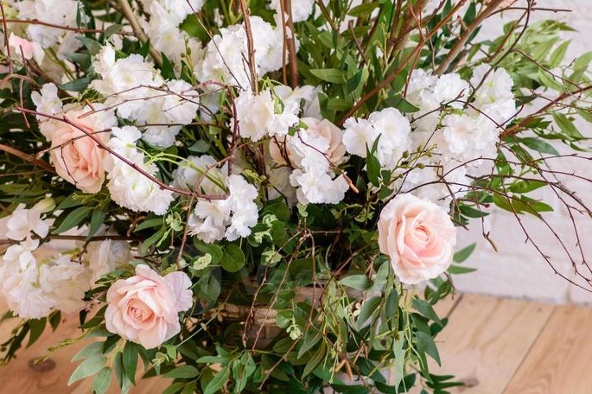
Q1. the depth at the white carnation at (237, 53)? (Unit: m) Roughly is fine. Number only.
A1. 1.9

Q2. Point (480, 308) or point (429, 179): which one is farther away from the camera?
A2. point (480, 308)

Q3. Which is closer to where the photo was taken from, point (180, 163) or point (484, 351)?
A3. point (180, 163)

Q4. Find the real distance, not the image one, between point (429, 179) and the white carnation at (237, 53). (Unit: m) Roughly is fine. Number only.
A4. 0.2

Q5. how far is it the pink rose at (416, 238) to point (480, 308)
(Unit: m) Roughly is fine. Number only.
A5. 0.7

Q6. How far away does the pink rose at (416, 238) sit from the point where this was shot? (Unit: m) Roughly is fine. Number only.
A6. 1.8

